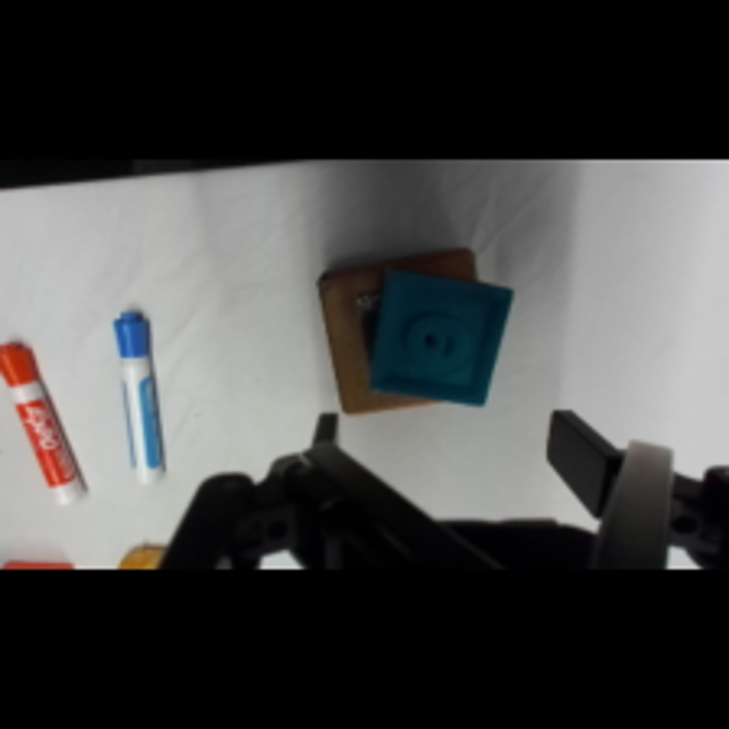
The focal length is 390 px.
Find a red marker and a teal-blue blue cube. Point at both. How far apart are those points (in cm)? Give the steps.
Red marker: at (17, 366), depth ~ 26.7 cm
Teal-blue blue cube: at (437, 336), depth ~ 20.7 cm
Offset across the image ~ 27.4 cm
Depth offset = 26.7 - 20.7 = 6.0 cm
Total distance = sqrt(offset across the image**2 + depth offset**2) = sqrt(27.4**2 + 6.0**2) = 28.0 cm
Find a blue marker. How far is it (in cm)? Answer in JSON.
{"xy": [131, 333], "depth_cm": 25.6}
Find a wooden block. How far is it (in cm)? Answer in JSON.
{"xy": [343, 291], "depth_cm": 21.9}
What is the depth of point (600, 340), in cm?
26.1
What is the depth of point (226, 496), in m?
0.10
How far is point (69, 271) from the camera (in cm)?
25.9
